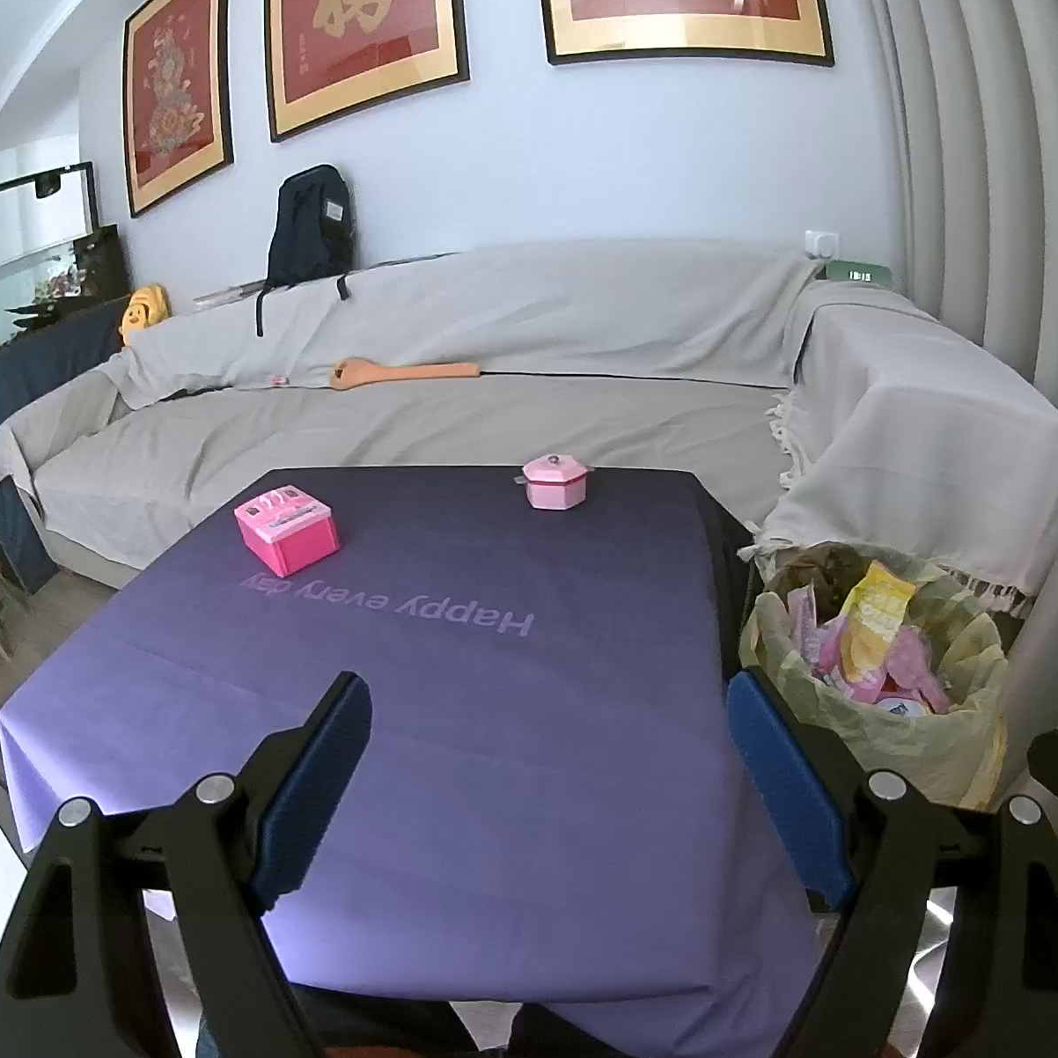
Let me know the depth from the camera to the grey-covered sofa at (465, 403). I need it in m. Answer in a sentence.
In this image, the depth of the grey-covered sofa at (465, 403) is roughly 0.958 meters.
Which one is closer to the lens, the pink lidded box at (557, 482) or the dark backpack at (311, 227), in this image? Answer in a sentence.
Comparing how far the pink lidded box at (557, 482) and the dark backpack at (311, 227) are from the camera, the nearer is the pink lidded box.
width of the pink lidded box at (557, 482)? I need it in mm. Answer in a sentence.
For the pink lidded box at (557, 482), the width is 61 millimeters.
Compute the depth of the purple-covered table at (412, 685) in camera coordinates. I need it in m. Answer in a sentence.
The camera sees the purple-covered table at (412, 685) at a depth of 0.344 meters.
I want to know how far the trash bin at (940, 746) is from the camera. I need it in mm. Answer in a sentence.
Along the camera's viewing axis, the trash bin at (940, 746) is 261 millimeters out.
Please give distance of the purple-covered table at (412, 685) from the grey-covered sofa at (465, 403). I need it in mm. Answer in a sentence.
Measured in 3D, the distance from the purple-covered table at (412, 685) to the grey-covered sofa at (465, 403) is 708 millimeters.
